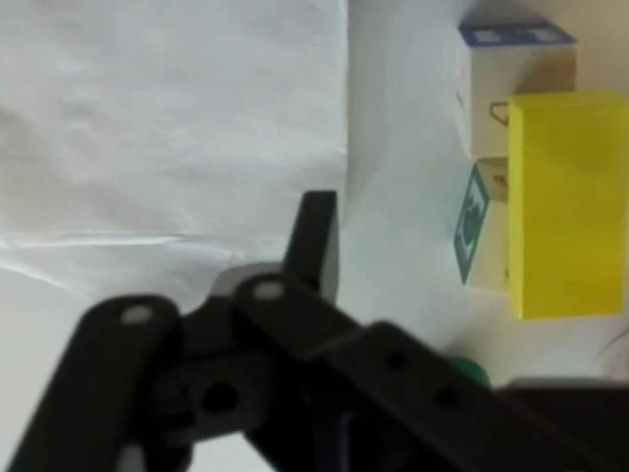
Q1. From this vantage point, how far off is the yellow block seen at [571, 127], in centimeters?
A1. I'd estimate 17.2 centimeters.

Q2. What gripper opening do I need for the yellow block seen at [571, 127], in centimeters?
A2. Something like 2.9 centimeters.

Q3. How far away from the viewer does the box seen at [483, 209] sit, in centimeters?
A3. Approximately 20.4 centimeters.

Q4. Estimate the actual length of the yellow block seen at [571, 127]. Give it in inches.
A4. My estimate is 2.3 inches.

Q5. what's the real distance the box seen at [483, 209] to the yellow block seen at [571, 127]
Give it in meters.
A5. Around 0.042 meters, point to point.

